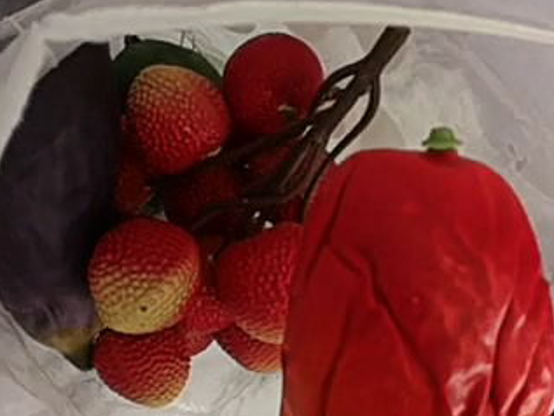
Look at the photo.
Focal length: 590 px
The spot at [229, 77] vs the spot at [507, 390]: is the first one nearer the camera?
no

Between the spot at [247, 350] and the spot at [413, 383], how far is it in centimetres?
16.4 cm

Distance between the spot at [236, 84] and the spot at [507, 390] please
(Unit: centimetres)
15.3 cm

